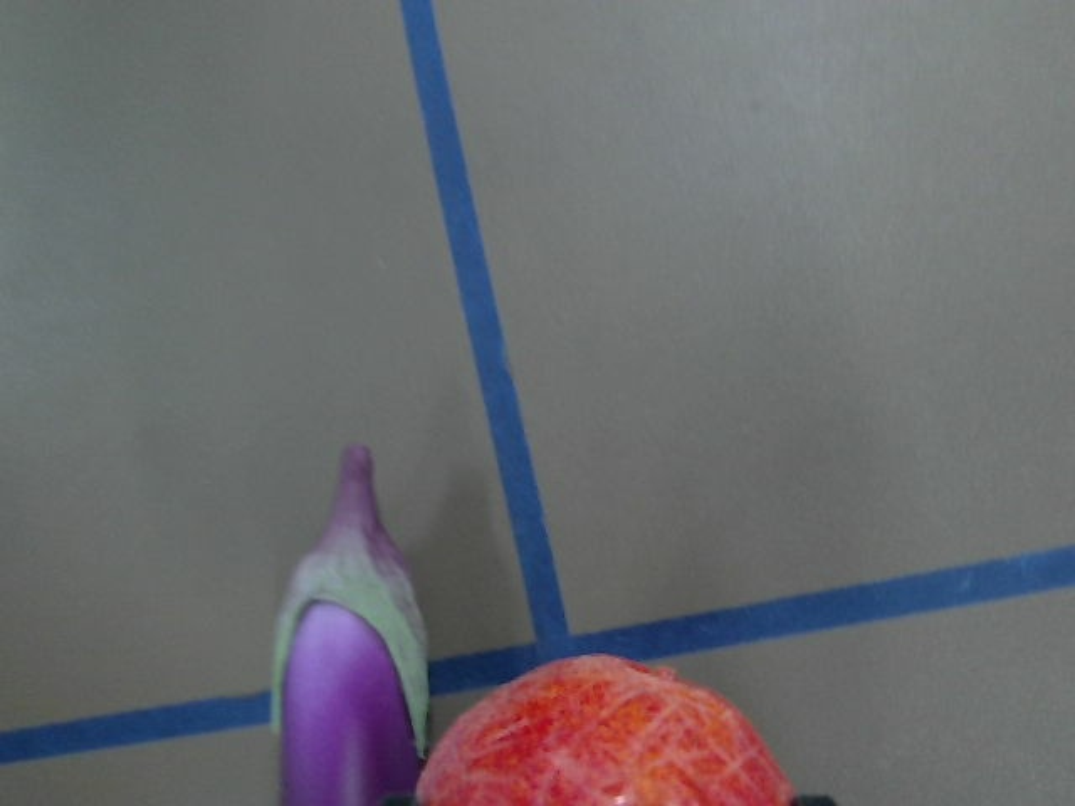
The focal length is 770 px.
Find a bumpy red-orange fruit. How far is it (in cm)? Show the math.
Pixel: (592, 729)
Edge pixels: (449, 730), (753, 730)
Size in the image = 753 - 449 = 304 px
Actual size: about 5.4 cm
Depth = focal length * actual size / size in the image = 770 * 5.4 / 304 = 13.7 cm
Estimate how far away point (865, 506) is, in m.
0.208
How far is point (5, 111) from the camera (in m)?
0.270
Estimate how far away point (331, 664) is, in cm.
19.1
